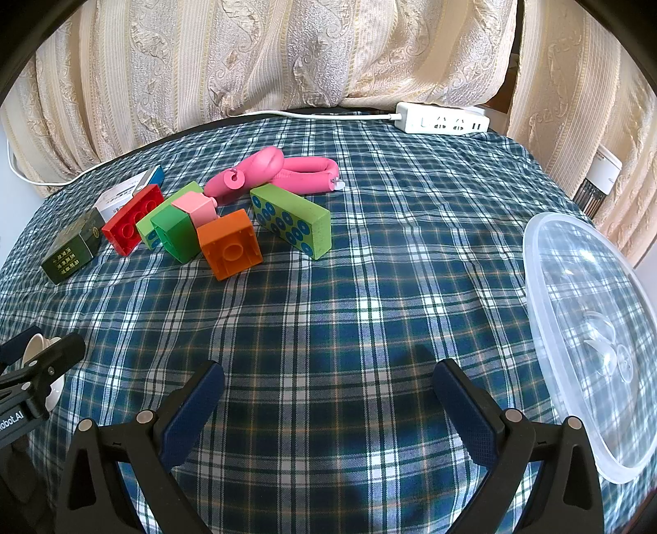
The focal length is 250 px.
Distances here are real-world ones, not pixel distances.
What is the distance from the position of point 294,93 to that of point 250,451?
46.7 centimetres

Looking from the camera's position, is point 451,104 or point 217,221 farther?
point 451,104

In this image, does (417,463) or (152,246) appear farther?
(152,246)

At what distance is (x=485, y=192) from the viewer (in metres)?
0.211

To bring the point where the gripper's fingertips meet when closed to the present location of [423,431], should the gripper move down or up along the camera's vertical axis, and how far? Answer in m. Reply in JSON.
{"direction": "down", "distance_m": 0.028}

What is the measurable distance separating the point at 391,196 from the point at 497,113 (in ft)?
1.476

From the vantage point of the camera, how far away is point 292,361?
0.118 metres

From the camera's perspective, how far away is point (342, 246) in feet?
0.531

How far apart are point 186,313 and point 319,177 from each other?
135 mm

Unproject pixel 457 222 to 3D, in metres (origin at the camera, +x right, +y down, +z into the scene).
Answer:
(0.101, -0.054, 0.179)

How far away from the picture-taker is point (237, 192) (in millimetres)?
157

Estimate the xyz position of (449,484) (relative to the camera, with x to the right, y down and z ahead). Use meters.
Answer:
(0.053, 0.087, 0.079)

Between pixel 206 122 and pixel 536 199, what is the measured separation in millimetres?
549

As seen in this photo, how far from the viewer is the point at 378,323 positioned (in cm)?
13.0

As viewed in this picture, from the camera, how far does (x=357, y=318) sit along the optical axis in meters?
0.132

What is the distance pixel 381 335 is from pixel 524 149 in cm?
46.4

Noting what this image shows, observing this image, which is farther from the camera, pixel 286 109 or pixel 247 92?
pixel 286 109

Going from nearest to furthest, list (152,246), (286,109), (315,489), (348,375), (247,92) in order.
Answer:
(315,489) < (348,375) < (152,246) < (247,92) < (286,109)

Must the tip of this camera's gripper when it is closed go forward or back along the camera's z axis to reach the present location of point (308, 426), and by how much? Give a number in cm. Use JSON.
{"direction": "back", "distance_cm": 3.0}

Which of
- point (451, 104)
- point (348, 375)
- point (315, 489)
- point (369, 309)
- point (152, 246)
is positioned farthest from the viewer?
point (451, 104)

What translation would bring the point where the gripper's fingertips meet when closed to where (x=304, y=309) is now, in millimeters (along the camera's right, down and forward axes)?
(-15, -26, 6)

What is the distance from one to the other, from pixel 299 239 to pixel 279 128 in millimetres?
269

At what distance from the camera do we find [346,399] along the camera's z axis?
10.7 centimetres

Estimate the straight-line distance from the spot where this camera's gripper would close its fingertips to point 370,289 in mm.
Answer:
44

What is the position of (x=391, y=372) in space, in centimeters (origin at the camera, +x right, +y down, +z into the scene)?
(2.9, 4.0, 11.4)

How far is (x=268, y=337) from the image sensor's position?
0.412ft

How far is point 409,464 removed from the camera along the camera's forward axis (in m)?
0.087
